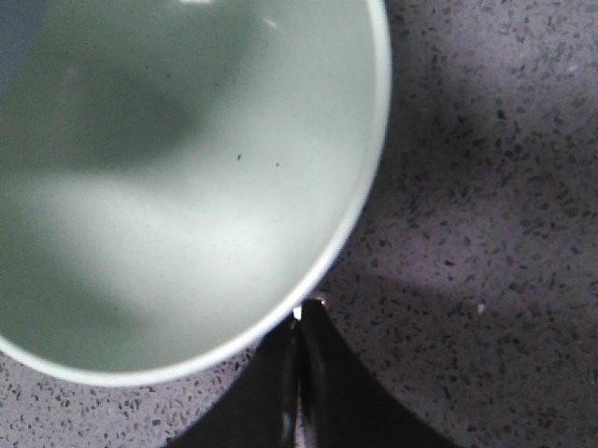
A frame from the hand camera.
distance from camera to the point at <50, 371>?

107 millimeters.

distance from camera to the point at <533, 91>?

138 millimeters.

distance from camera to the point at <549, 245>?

134 millimeters.

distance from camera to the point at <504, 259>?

136 millimeters.

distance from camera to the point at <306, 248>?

118 millimeters.

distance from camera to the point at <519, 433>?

132 millimeters.

